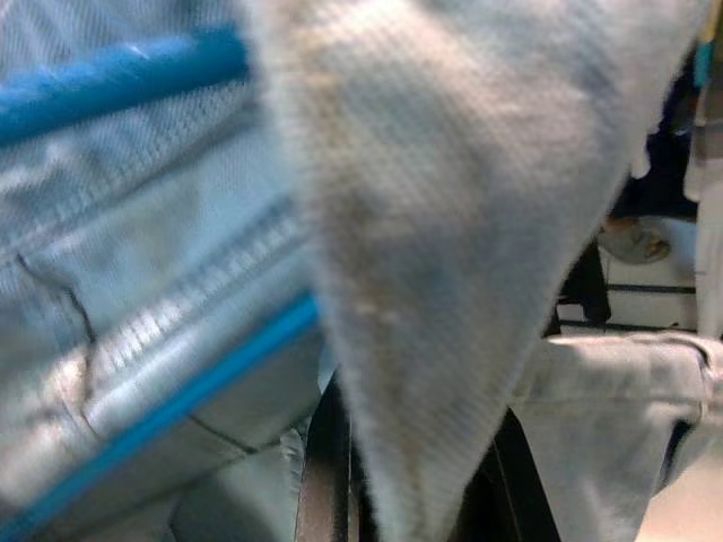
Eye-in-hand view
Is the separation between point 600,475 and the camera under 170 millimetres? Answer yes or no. yes
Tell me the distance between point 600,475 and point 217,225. approx. 120 millimetres
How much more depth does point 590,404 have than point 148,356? approx. 22 millimetres
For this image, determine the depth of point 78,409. approx. 101 millimetres
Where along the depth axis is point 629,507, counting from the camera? approx. 128 millimetres
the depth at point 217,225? approx. 93 millimetres
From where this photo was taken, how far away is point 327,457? approx. 67 millimetres
